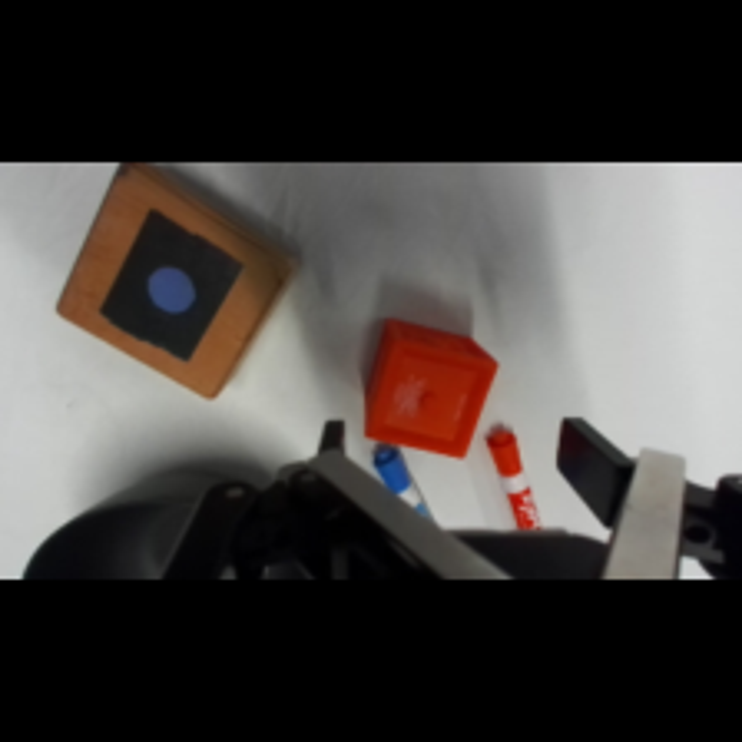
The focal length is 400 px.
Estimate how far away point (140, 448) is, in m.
0.259
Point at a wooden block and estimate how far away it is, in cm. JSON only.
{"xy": [137, 190], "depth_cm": 18.2}
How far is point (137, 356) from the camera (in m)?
0.204
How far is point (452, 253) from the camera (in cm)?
22.6
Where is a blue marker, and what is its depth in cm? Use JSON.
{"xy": [389, 458], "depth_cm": 25.3}
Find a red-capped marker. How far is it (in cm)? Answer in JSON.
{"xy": [505, 445], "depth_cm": 24.8}
